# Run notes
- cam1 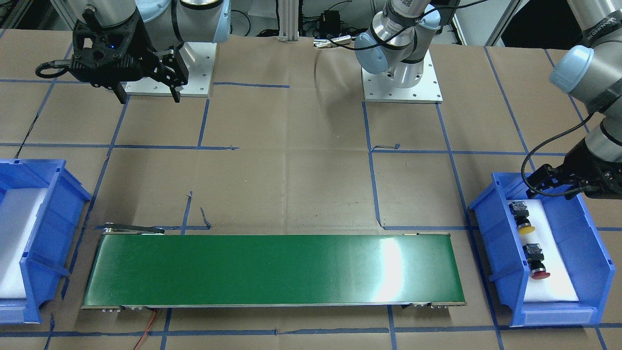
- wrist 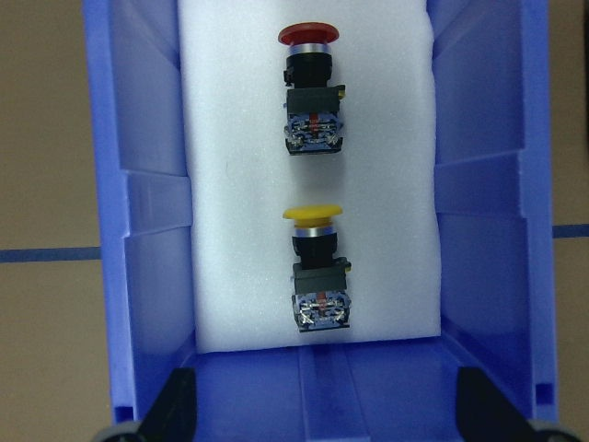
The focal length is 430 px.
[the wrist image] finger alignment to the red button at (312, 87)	4 mm to the left and 128 mm up.
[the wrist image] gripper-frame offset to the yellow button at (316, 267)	1 mm to the left, 17 mm up and 112 mm forward.
